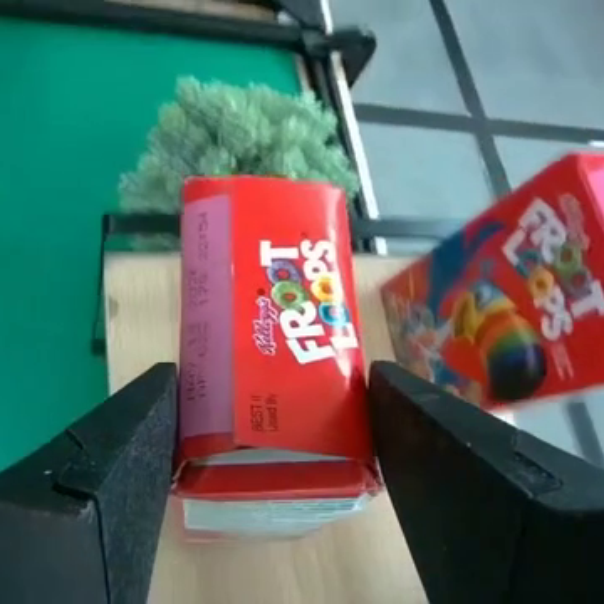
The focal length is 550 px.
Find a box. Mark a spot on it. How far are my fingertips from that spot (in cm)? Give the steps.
Where the fingertips would meet: at (290, 394), depth ≈ 10.9 cm
Box: at (567, 299), depth ≈ 17.4 cm
Forward = object depth − fingertip depth = 17.4 − 10.9 = 6.5 cm
Right of the fingertips ≈ 9.5 cm
Down from the fingertips ≈ -1.9 cm
Straight-line distance = √(forward² + right² + down²) = √(6.5² + 9.5² + (-1.9)²) = 11.7 cm
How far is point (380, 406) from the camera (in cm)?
9.9
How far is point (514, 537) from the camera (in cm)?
6.2
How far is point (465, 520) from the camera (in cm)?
7.2
